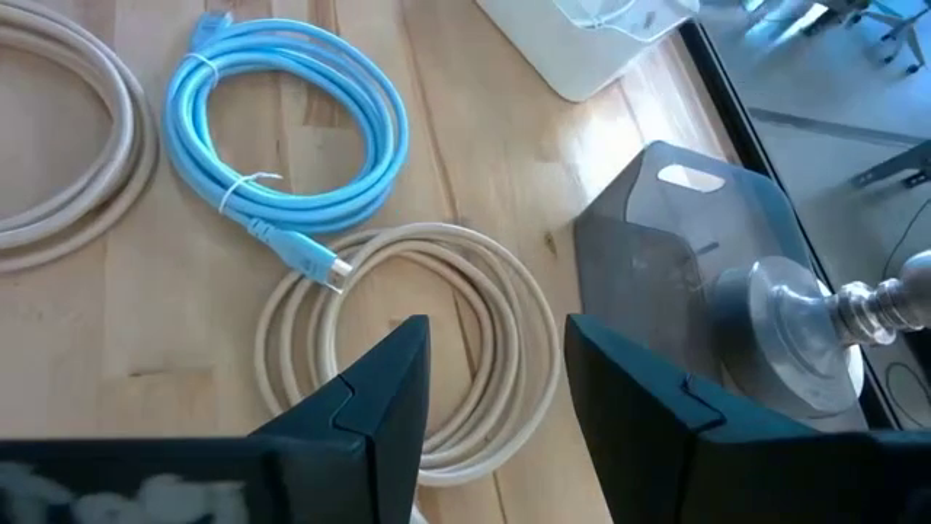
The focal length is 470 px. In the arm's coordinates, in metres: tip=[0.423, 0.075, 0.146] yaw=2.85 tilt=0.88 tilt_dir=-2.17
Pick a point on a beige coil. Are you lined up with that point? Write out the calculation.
Beige coil: at (499, 350)
Spot straight below the gripper: (377, 425)
Offset right in the image ≈ 0.072 m
Offset up in the image ≈ 0.049 m
Image right, in the arm's axes = (cos(yaw), sin(yaw)) = (cos(2.85), sin(2.85)) = (-0.958, 0.287)
Image up, in the arm's axes = (-sin(yaw), cos(yaw)) = (-0.287, -0.958)
Move = offset right × image right + offset up × image up = 0.072 × (-0.958, 0.287) + 0.049 × (-0.287, -0.958) = (-0.083, -0.026) m
New position = tip + move = (0.423, 0.075) + (-0.083, -0.026) = (0.340, 0.049) m
Length of the move = √((-0.083)² + (-0.026)²) = 0.087 m
Lined up (within 0.02 m)? 0.087 ≥ 0.02, so no
